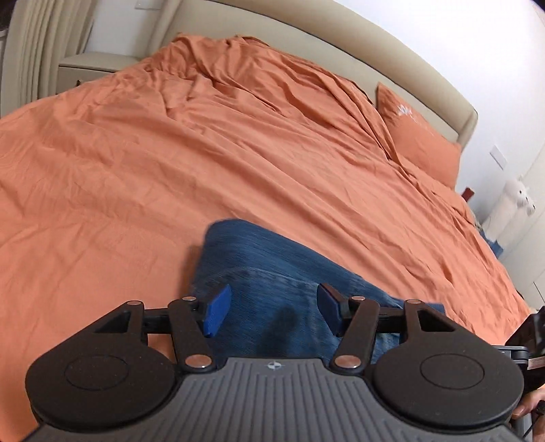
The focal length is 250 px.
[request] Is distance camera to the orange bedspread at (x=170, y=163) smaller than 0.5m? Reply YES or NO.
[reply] YES
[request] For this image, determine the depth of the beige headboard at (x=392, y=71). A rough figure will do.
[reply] 1.05m
